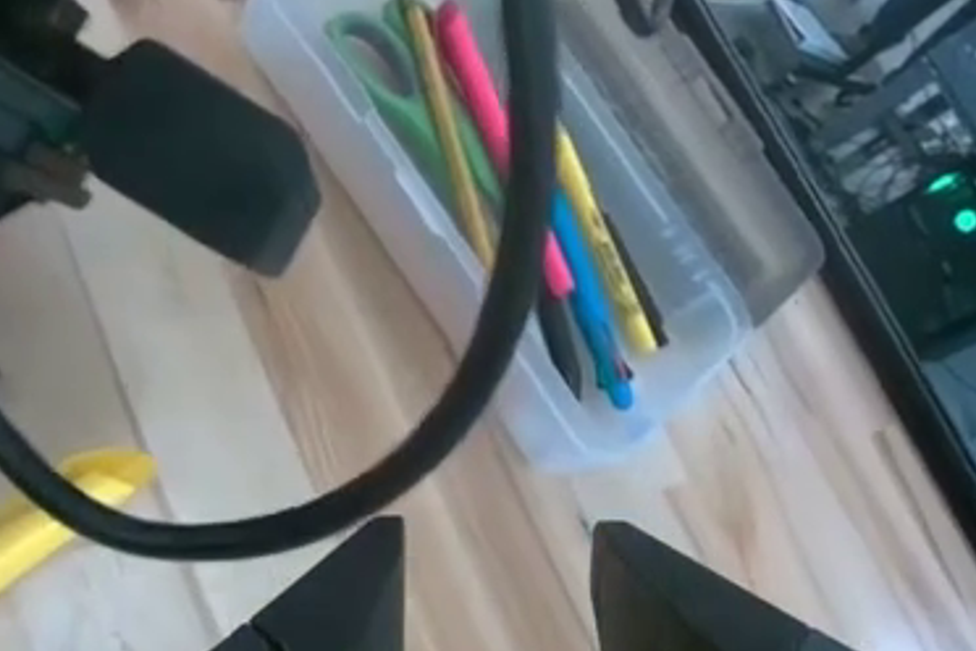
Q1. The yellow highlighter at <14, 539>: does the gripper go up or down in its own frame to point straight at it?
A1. down

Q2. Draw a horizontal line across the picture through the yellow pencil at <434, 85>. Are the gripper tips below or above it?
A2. below

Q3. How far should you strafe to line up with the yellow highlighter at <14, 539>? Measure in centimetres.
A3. 10.2 centimetres to the left

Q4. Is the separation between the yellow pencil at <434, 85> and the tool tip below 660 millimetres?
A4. yes

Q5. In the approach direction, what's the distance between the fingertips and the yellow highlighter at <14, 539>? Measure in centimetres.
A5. 7.1 centimetres

